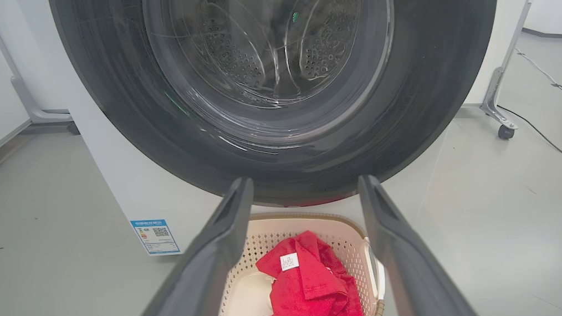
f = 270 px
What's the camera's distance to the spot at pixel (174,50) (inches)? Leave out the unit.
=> 14.8
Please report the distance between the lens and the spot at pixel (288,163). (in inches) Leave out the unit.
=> 15.4
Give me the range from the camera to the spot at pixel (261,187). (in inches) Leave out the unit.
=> 16.0
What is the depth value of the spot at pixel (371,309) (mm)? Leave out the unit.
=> 394
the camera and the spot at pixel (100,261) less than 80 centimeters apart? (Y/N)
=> Y
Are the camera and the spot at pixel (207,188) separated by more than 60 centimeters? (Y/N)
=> N
